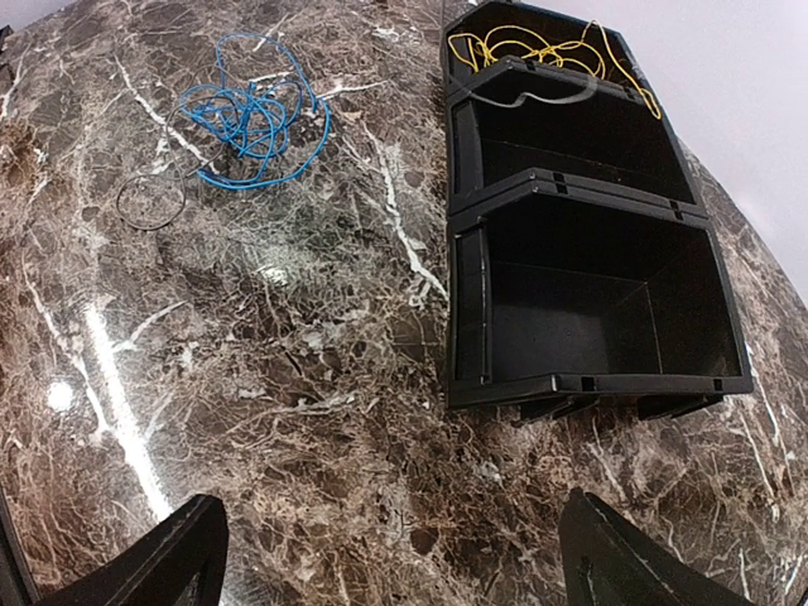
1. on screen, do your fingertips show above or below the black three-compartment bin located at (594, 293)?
Below.
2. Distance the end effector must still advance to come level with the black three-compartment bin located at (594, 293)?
About 204 millimetres.
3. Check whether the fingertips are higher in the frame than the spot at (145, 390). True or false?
False.
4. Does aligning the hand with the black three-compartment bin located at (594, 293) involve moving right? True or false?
True.
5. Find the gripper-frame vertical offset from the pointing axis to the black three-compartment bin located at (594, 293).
Down by 31 millimetres.
